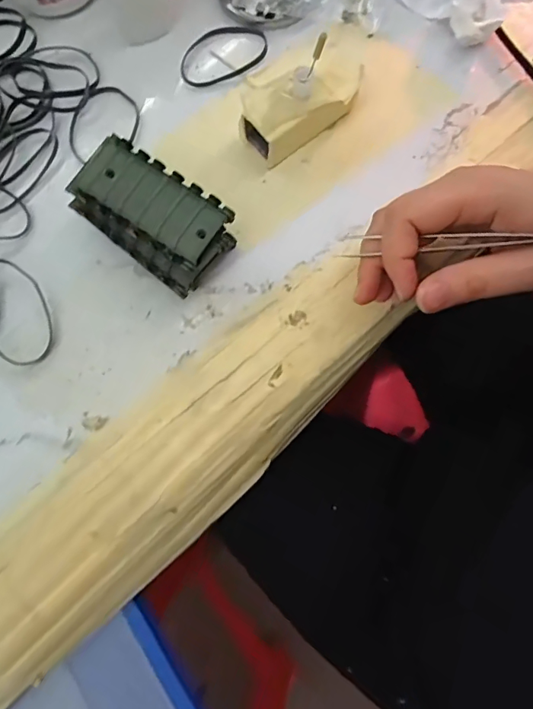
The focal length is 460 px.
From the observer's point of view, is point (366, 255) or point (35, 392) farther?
point (35, 392)

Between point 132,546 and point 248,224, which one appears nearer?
point 132,546

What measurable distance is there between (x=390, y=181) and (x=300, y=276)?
3.56 inches

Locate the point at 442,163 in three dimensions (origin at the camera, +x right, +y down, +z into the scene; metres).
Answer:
(0.120, -0.131, 0.304)

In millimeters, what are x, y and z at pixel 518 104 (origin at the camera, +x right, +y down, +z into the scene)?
(176, -176, 307)

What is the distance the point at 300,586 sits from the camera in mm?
532

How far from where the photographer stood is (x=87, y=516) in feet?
0.863

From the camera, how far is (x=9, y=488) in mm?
274

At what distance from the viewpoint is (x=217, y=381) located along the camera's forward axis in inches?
10.91

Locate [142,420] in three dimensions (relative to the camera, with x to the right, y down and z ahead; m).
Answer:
(-0.073, 0.035, 0.276)

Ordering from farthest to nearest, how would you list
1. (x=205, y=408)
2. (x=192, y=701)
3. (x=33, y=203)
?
(x=192, y=701), (x=33, y=203), (x=205, y=408)

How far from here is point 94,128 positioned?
308mm

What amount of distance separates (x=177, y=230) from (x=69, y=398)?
4.79 inches

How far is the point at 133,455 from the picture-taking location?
0.883 feet

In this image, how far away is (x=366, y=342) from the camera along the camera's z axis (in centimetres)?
28.8

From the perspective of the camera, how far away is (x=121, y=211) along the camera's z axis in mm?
249

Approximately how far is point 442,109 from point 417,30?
77 millimetres

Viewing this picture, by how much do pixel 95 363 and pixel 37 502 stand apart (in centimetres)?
8.0

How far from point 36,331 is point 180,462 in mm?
121

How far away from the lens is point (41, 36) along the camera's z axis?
32.4 cm

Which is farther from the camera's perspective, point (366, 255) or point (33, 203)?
point (33, 203)

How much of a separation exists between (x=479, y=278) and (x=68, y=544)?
248mm

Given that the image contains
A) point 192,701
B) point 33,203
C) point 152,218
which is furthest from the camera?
point 192,701
